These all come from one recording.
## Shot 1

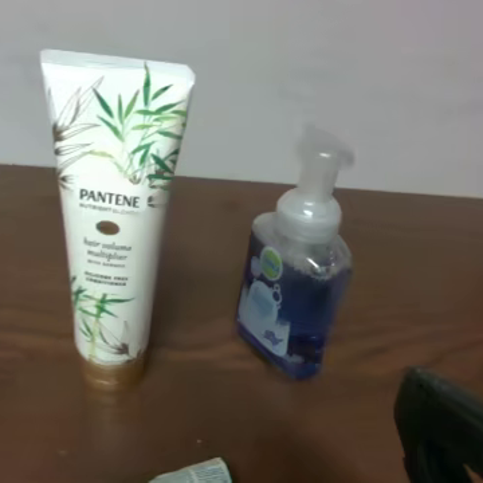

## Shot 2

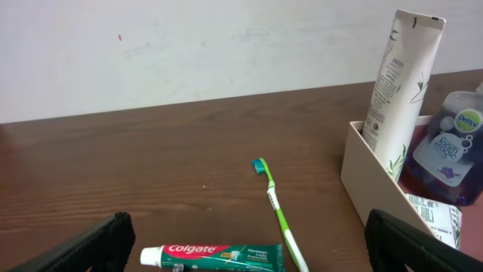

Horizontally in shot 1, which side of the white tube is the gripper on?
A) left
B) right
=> B
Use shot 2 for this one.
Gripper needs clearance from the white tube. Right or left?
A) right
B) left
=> B
